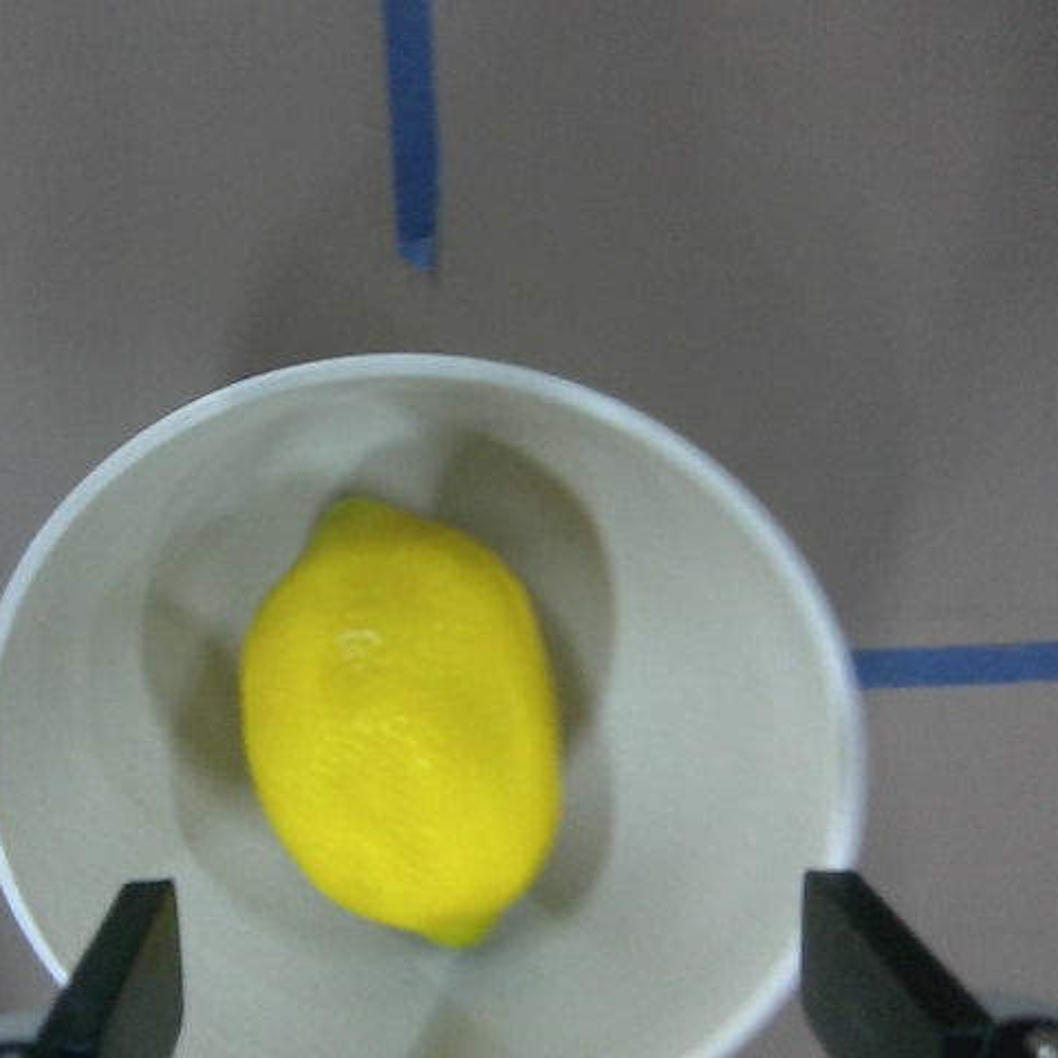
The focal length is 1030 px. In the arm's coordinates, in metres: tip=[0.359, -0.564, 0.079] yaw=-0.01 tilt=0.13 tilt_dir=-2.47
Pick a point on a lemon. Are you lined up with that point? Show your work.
Lemon: at (404, 715)
Where the gripper would land: (487, 820)
Gap right in the image ≈ -0.014 m
Gap up in the image ≈ 0.021 m
Image right, in the arm's axes = (cos(yaw), sin(yaw)) = (cos(-0.01), sin(-0.01)) = (1.000, -0.010)
Image up, in the arm's axes = (-sin(yaw), cos(yaw)) = (0.010, 1.000)
Move = gap right × image right + gap up × image up = -0.014 × (1.000, -0.010) + 0.021 × (0.010, 1.000) = (-0.014, 0.021) m
Target = tip + move = (0.359, -0.564) + (-0.014, 0.021) = (0.345, -0.543) m
Length of the move = √((-0.014)² + 0.021²) = 0.025 m
Lined up (within 0.02 m)? 0.025 ≥ 0.02, so no
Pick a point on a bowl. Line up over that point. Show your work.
Bowl: at (702, 664)
Where the gripper would land: (487, 820)
Gap right in the image ≈ 0.044 m
Gap up in the image ≈ 0.018 m
Image right, in the arm's axes = (cos(yaw), sin(yaw)) = (cos(-0.01), sin(-0.01)) = (1.000, -0.010)
Image up, in the arm's axes = (-sin(yaw), cos(yaw)) = (0.010, 1.000)
Move = gap right × image right + gap up × image up = 0.044 × (1.000, -0.010) + 0.018 × (0.010, 1.000) = (0.044, 0.018) m
Target = tip + move = (0.359, -0.564) + (0.044, 0.018) = (0.403, -0.546) m
Length of the move = √(0.044² + 0.018²) = 0.048 m
Already lined up (within 0.02 m)? 0.048 ≥ 0.02, so no
